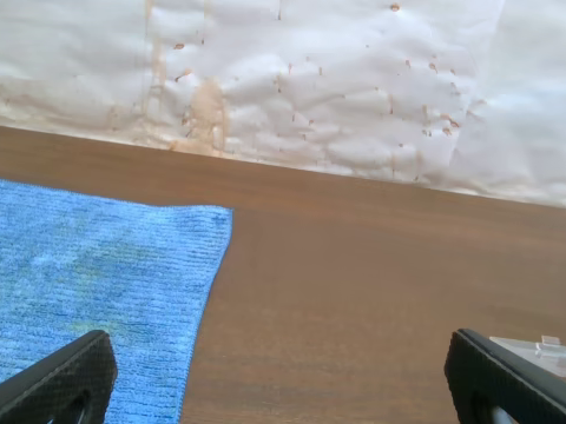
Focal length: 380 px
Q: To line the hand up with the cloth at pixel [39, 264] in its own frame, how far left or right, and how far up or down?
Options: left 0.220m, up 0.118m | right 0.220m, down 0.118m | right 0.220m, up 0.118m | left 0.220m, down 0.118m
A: left 0.220m, down 0.118m
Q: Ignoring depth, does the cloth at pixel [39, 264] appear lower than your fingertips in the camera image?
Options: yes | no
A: no
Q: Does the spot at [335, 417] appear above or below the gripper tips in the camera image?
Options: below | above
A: below
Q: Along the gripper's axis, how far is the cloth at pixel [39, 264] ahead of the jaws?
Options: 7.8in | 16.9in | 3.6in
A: 7.8in
